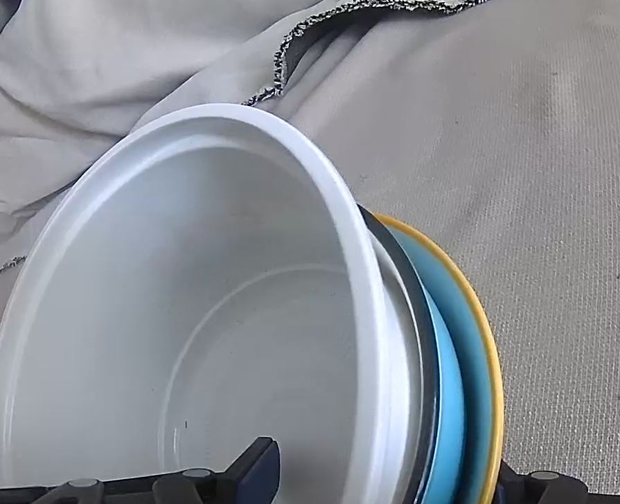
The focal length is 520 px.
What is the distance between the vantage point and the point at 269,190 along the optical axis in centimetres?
13.4

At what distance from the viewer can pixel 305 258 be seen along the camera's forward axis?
14.7 cm

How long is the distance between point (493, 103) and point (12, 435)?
0.265m

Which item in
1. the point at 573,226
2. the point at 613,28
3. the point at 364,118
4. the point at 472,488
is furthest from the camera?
the point at 364,118

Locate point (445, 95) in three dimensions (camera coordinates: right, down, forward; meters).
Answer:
(0.078, -0.095, 0.291)

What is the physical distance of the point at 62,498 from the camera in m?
0.075

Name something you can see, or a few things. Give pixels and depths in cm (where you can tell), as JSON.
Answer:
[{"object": "white bowl", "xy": [195, 317], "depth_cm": 16.1}, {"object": "yellow plate", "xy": [489, 345]}, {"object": "blue plate", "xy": [446, 428]}]

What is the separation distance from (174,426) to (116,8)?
522 millimetres

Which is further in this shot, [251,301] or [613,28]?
[613,28]

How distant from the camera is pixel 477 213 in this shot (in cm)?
22.3

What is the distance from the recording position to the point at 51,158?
729mm

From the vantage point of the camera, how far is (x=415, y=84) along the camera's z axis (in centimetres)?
31.7

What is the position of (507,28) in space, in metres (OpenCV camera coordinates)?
(0.122, -0.150, 0.297)

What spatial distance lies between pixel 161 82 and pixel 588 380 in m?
0.543

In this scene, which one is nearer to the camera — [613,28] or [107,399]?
[107,399]

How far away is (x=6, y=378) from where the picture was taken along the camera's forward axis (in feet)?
0.445

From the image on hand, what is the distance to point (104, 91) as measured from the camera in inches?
22.57

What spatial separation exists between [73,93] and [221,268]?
544mm
